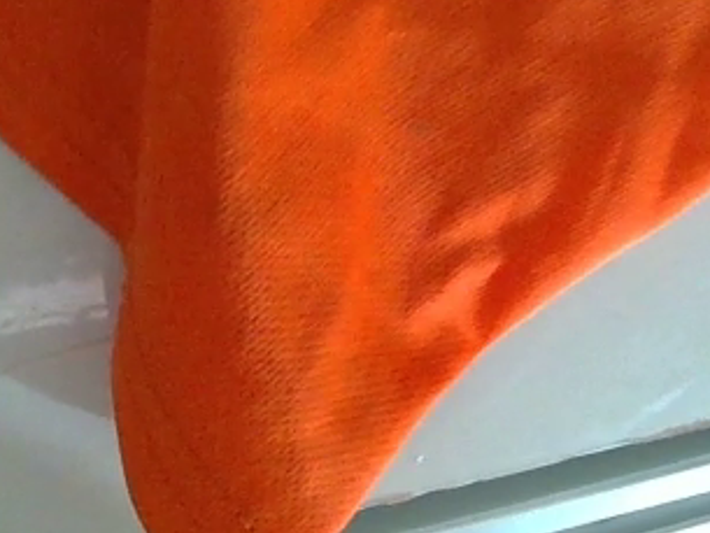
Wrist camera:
* **the point at 257,189 range from camera (m):** 0.141
* **Euclidean the point at 154,455–the aluminium rail @ 627,501 (m):** 0.127
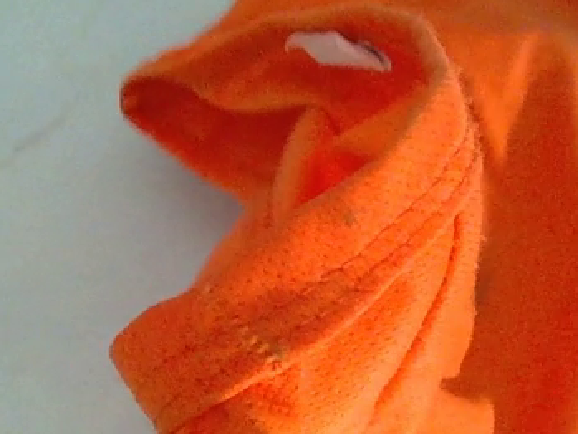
* **the point at 549,86 range from camera (m):** 0.249
* **Euclidean the point at 68,365–the point at 141,290 (m):** 0.042
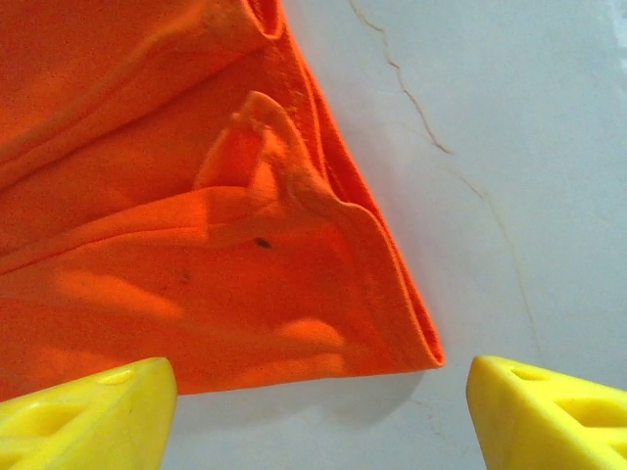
* **the desk @ 509,127 range from camera (m):** 0.128
* **Euclidean the orange shirt @ 196,245–the desk @ 509,127 (m):** 0.127
